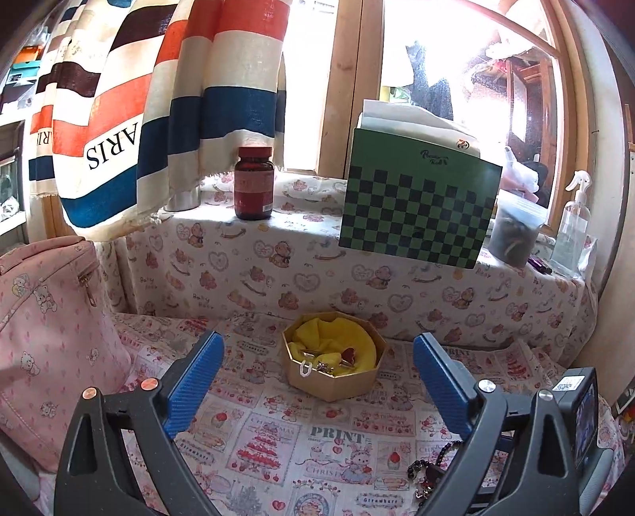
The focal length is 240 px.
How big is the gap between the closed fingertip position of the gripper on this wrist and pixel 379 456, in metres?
0.169

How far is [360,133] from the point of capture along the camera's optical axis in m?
0.215

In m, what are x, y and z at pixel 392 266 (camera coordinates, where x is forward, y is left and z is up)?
(0.300, -0.098, -0.002)

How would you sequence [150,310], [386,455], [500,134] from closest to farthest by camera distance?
1. [386,455]
2. [150,310]
3. [500,134]

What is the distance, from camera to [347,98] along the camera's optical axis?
1.169ft

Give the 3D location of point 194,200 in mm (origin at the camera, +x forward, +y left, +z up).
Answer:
(374, 210, 112)

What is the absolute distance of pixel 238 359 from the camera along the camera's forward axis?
11.12 inches

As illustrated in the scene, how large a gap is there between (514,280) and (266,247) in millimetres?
371

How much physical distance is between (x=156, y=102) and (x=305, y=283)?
12.22 inches

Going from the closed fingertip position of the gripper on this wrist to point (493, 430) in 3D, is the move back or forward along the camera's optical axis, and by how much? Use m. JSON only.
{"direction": "back", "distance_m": 0.088}

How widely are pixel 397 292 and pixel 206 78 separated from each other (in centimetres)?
36.6

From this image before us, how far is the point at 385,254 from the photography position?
0.293 meters

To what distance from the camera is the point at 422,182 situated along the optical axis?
0.226 m

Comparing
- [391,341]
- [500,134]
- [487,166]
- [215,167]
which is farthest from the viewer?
[500,134]

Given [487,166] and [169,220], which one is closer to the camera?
[487,166]

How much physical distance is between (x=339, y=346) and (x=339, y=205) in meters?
0.220

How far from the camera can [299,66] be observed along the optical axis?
0.362 metres

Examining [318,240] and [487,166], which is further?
[318,240]

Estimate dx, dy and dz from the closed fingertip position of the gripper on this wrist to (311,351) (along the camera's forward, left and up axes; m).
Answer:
(0.161, 0.006, -0.073)

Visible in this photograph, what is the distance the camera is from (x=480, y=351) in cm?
32.3

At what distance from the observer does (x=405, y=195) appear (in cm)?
23.6

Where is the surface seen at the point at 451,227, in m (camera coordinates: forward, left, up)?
(0.242, -0.152, 0.043)

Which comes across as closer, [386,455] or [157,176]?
[386,455]

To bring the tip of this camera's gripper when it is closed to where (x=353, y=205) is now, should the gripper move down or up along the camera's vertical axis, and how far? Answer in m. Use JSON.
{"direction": "up", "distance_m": 0.099}

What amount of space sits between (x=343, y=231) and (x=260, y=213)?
128 millimetres

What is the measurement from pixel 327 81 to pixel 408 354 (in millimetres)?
475

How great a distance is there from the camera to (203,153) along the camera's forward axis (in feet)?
0.819
